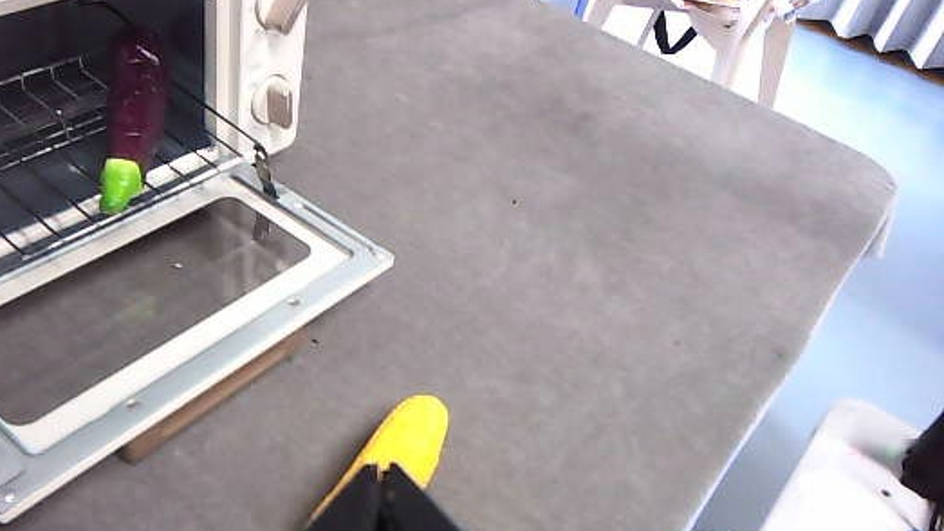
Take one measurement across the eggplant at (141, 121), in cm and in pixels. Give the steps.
Real size ≈ 3.4 cm
Edge pixels: (109, 118), (163, 124)
Size in the image = √((163 − 109)² + (124 − 118)²) = 54 px
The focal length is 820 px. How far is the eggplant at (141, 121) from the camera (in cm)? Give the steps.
Depth = focal length × real size ÷ size in the image = 820 × 3.4 ÷ 54 = 51.6 cm
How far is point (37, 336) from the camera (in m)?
0.520
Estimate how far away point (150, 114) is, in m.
0.545
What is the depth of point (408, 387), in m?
0.537
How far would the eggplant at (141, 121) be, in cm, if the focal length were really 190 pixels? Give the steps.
Depth = focal length × real size ÷ size in the image = 190 × 3.4 ÷ 54 = 12.0 cm
